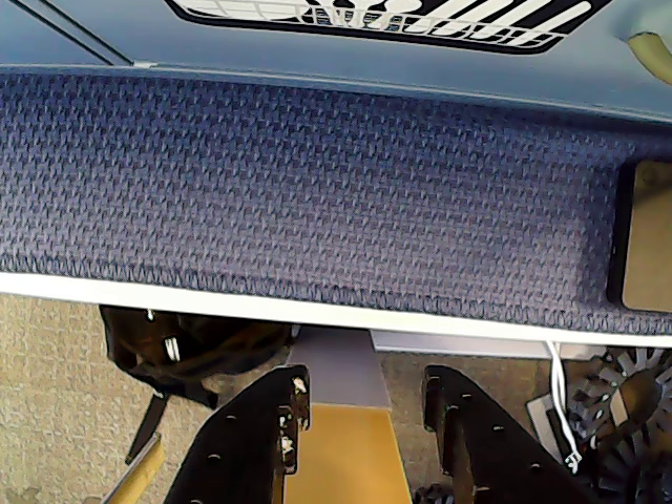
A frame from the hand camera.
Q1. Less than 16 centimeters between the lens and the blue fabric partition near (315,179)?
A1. nope

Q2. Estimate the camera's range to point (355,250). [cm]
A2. Close to 26.1 centimeters.

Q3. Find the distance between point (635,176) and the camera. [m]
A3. Roughly 0.250 meters.

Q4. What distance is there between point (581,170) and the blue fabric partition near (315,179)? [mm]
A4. My estimate is 101 millimeters.

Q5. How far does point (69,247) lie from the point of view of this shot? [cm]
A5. About 26.1 centimeters from the camera.

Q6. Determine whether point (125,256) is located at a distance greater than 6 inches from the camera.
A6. yep

